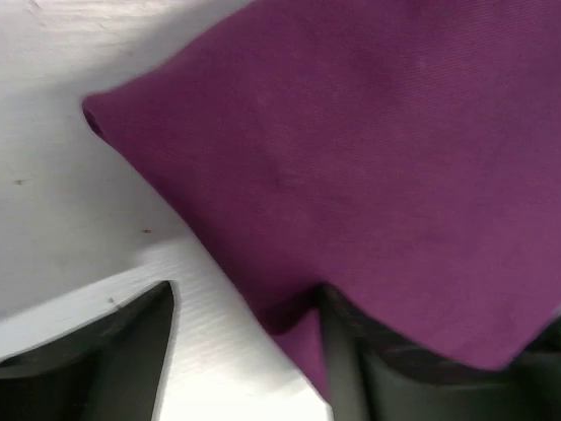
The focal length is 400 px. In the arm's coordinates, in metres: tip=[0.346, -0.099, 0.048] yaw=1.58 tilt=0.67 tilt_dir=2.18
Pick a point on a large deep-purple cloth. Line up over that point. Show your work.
Large deep-purple cloth: pixel (389, 151)
Going straight down, the gripper lands at: (229, 277)
Gap right in the picture ≈ 0.073 m
Gap up in the picture ≈ 0.040 m
Picture right, in the arm's axes = (cos(yaw), sin(yaw)) = (cos(1.58), sin(1.58)) = (-0.009, 1.000)
Picture up, in the arm's axes = (-sin(yaw), cos(yaw)) = (-1.000, -0.009)
Move = gap right × picture right + gap up × picture up = 0.073 × (-0.009, 1.000) + 0.040 × (-1.000, -0.009) = (-0.041, 0.073) m
Goal = tip + move = (0.346, -0.099) + (-0.041, 0.073) = (0.305, -0.026) m
Length of the move = √((-0.041)² + 0.073²) = 0.084 m
Already lined up (within 0.02 m)? 0.084 ≥ 0.02, so no
